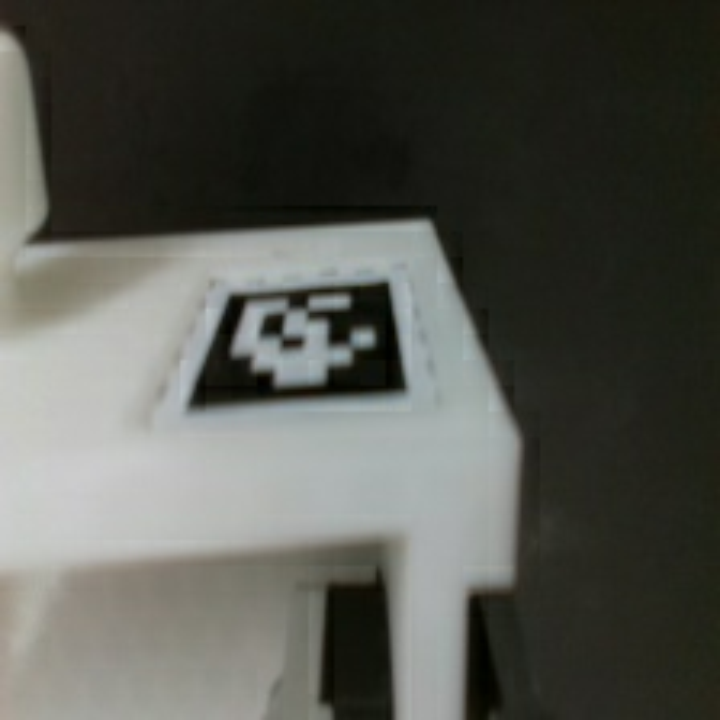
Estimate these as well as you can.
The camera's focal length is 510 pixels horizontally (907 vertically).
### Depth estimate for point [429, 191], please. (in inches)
5.0 in or so.

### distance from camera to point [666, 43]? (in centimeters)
I'd estimate 12.2 cm.

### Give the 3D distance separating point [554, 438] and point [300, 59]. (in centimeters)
Straight line: 8.8 cm.

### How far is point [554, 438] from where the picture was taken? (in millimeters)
The depth is 141 mm.

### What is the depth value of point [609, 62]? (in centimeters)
Approximately 12.2 cm.

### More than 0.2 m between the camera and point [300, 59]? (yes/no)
No.

